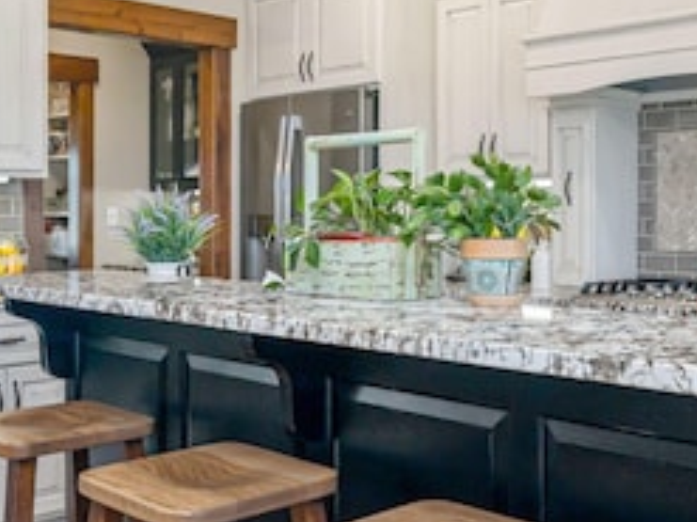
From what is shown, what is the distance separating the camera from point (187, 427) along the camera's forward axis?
2376mm

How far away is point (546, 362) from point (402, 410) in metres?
0.55

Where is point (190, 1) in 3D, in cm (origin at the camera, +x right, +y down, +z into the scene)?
(-75, -125, 485)

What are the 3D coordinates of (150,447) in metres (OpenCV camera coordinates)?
(-0.47, 0.45, 2.49)

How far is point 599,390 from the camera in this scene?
150cm

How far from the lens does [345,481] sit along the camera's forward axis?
196 cm

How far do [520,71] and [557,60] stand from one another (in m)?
0.47

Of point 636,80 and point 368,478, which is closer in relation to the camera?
point 368,478

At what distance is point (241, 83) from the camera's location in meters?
5.09

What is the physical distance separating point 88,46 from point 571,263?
4131 mm

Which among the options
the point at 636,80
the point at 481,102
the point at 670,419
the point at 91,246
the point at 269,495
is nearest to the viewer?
the point at 670,419

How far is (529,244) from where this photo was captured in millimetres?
1969

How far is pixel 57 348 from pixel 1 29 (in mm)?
1712

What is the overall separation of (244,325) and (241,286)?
2.21 feet

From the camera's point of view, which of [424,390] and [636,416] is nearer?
[636,416]

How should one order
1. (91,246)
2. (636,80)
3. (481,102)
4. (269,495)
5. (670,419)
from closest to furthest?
(670,419) < (269,495) < (636,80) < (481,102) < (91,246)

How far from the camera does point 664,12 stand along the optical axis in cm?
340

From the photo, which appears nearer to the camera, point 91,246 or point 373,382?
point 373,382

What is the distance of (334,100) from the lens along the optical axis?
15.1 feet

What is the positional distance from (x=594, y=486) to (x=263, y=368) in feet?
2.69

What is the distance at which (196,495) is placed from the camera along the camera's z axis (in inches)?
66.3

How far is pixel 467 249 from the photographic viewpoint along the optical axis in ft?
6.25

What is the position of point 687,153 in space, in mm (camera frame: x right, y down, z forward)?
(1358, -430, 3974)
